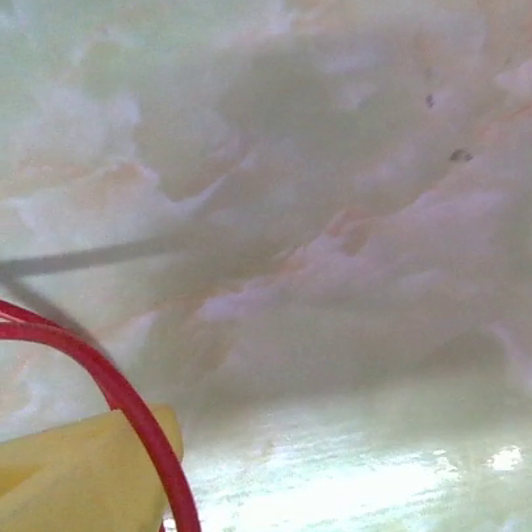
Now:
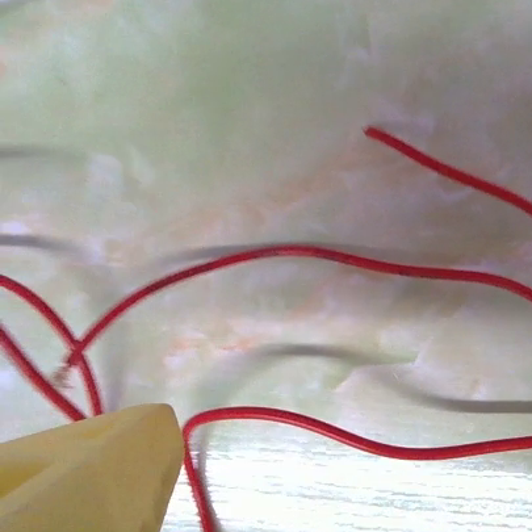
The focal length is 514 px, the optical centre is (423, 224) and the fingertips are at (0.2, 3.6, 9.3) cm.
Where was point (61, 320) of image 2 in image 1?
out of view
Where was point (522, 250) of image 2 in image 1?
[294, 260]
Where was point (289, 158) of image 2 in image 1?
out of view
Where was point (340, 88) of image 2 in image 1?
out of view
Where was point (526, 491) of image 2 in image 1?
out of view
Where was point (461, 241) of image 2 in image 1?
[207, 265]
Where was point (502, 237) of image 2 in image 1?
[263, 248]
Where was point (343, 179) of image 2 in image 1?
[17, 208]
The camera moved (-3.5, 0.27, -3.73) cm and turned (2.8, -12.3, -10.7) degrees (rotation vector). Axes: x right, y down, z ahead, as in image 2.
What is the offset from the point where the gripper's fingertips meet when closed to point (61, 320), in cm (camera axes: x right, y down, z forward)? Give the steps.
Same point in image 1: out of view, so can't triangulate
Estimated depth ~ 16.9 cm
Right of the camera ~ -12.1 cm
Down from the camera ~ 3.2 cm
Offset = (right, down, depth) - fingertips = (-12.1, 3.2, 16.9) - (0.2, 3.6, 9.3) = (-12.3, -0.4, 7.6) cm
Would closing now pinch that exact spot? no
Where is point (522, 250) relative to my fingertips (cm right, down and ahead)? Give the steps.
Same point in image 1: (294, 260)
Lens distortion: small
Without the rotation = (294, 260) rotated by (-2.8, 12.3, 10.7) degrees = (400, 270)
Parallax in x = 400 - 522 = -122 px
Pixels from centre = 400 - 423 = -23 px
Depth = (focal length * move right - pixels from centre * move ahead) / parallax = (514 * (-3.5) - (-23) * (-3.73)) / (-122) = (-1799 - 85.79) / (-122) = -1884.79 / (-122) = 15.4 cm
Right of the camera = (x - centre x) * depth / focal length = (522 - 423) * 15.4 / 514 = 3.0 cm
Down from the camera = (y - centre y) * depth / focal length = (250 - 224) * 15.4 / 514 = 0.8 cm
Offset = (right, down, depth) - fingertips = (3.0, 0.8, 15.4) - (0.2, 3.6, 9.3) = (2.8, -2.8, 6.1) cm
Would closing now pinch that exact spot? no
